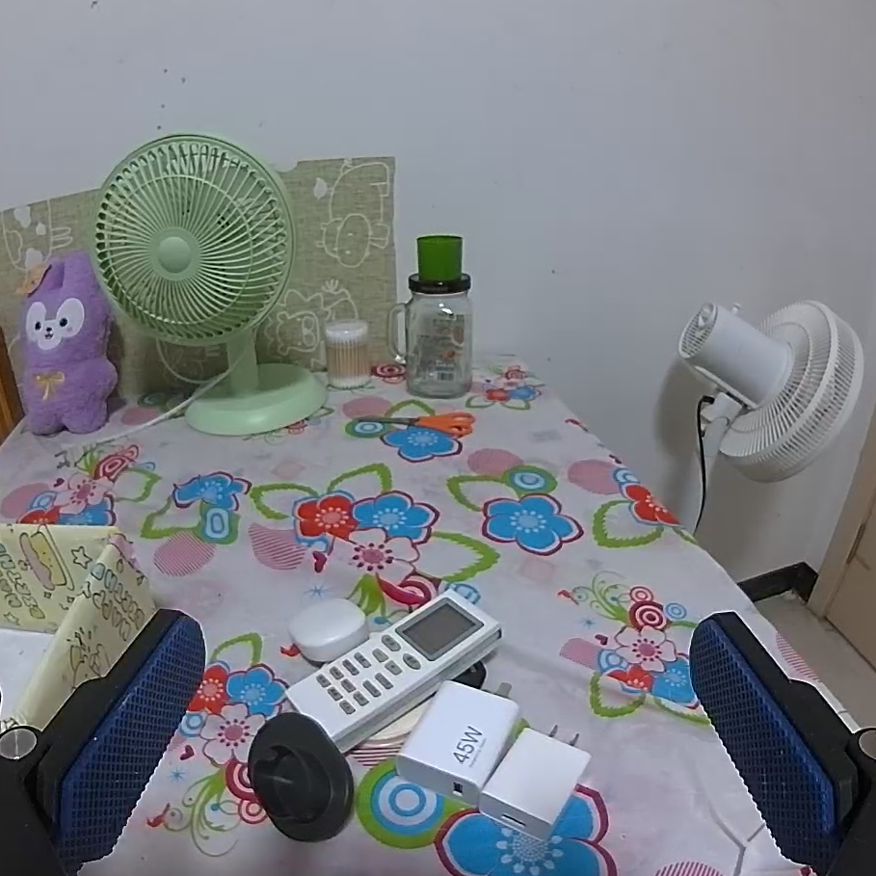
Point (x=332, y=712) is 29 millimeters above the table.
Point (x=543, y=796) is 22 millimeters above the table.
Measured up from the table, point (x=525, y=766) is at 23 millimeters.
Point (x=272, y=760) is 22 millimeters above the table.
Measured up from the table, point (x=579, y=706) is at 0 millimeters.
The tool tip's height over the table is 188 millimeters.
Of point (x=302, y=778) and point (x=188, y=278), point (x=188, y=278) is higher.
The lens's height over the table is 281 millimeters.
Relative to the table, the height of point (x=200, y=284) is 176 millimeters.
